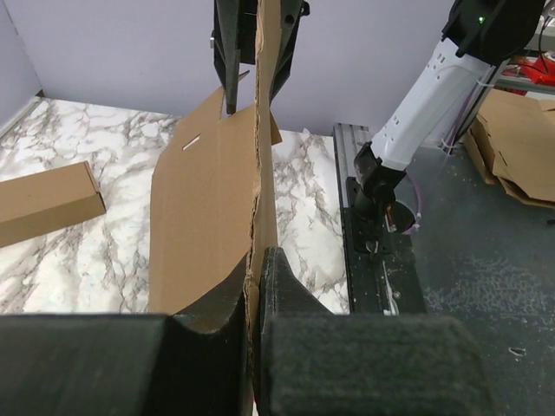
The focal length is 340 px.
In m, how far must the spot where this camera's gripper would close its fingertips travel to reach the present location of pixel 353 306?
0.437

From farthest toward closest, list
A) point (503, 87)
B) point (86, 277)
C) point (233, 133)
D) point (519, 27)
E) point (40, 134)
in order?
point (503, 87) > point (40, 134) > point (86, 277) > point (519, 27) > point (233, 133)

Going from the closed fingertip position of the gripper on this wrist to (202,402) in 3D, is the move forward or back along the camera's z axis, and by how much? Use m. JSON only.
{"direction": "back", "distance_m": 0.102}

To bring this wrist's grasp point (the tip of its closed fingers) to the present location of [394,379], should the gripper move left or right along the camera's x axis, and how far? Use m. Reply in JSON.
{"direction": "right", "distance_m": 0.017}

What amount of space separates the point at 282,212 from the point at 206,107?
33.1cm

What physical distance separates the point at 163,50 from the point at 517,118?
0.978 metres

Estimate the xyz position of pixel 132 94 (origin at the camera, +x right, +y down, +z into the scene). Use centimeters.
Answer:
(-37.4, -29.8, 84.9)

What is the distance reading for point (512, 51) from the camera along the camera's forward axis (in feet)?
1.357

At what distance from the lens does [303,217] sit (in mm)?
660

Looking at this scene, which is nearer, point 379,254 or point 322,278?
point 322,278

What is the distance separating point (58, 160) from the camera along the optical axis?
676 mm

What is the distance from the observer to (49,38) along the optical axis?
75.8 centimetres

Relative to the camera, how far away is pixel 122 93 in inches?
33.40

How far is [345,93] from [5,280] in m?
0.760

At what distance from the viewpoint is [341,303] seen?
1.792 ft

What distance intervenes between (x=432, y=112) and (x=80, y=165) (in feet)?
1.948

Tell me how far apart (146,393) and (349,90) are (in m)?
0.867

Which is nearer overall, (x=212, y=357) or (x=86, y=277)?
(x=212, y=357)

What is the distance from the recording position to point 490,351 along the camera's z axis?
0.522 m

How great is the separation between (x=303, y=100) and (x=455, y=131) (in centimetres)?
39.6

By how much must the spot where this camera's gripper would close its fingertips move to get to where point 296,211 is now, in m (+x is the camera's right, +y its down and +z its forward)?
(0.037, -0.020, 0.519)

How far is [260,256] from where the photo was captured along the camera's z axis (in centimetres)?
12.5

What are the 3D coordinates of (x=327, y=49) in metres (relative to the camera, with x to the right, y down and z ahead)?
(0.103, -0.361, 0.749)

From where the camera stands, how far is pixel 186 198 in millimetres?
339

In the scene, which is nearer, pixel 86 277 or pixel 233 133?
pixel 233 133

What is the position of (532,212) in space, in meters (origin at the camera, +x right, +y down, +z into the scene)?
(0.567, 0.000, 0.755)

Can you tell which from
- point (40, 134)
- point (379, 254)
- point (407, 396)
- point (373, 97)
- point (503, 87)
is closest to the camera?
point (407, 396)
